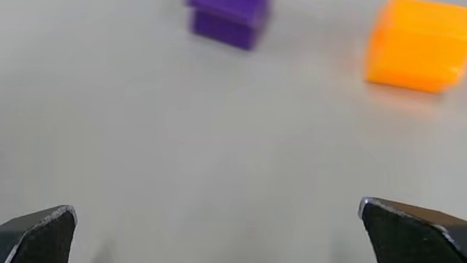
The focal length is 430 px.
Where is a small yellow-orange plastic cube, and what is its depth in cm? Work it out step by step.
Pixel: (422, 41)
Endpoints: (415, 89), (430, 1)
Span in the image = √((430 - 415)² + (89 - 1)²) = 89 px
Actual span ≈ 3.2 cm
Distance from the camera = focal length · actual span / span in the image = 430 · 3.2 / 89 = 15.5 cm
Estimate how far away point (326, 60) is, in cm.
17.6
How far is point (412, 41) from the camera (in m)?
0.151
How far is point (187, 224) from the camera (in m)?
0.134
